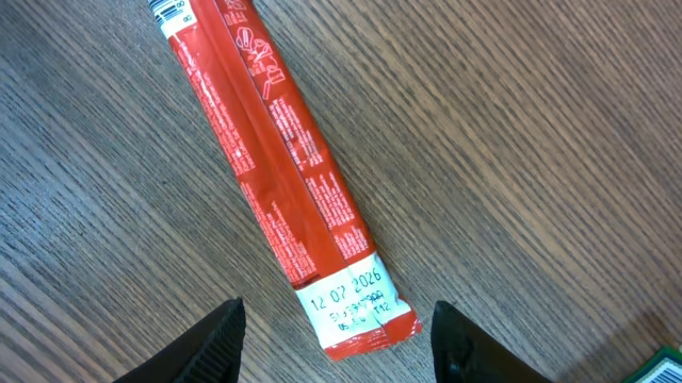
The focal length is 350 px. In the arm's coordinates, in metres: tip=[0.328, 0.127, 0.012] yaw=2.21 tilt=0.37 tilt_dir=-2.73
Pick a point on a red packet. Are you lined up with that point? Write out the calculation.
Red packet: pixel (363, 319)
Spot straight below the gripper: (333, 295)
Gap right in the picture ≈ 0.010 m
Gap up in the picture ≈ -0.008 m
Picture right, in the arm's axes = (cos(yaw), sin(yaw)) = (cos(2.21), sin(2.21)) = (-0.597, 0.803)
Picture up, in the arm's axes = (-sin(yaw), cos(yaw)) = (-0.803, -0.597)
Move = gap right · picture right + gap up · picture up = 0.010 · (-0.597, 0.803) + (-0.008) · (-0.803, -0.597) = (0.000, 0.013) m
New position = tip + move = (0.328, 0.127) + (0.000, 0.013) = (0.328, 0.140) m
Length of the move = √(0.000² + 0.013²) = 0.013 m
Lined up (within 0.02 m)? 0.013 < 0.02, so yes
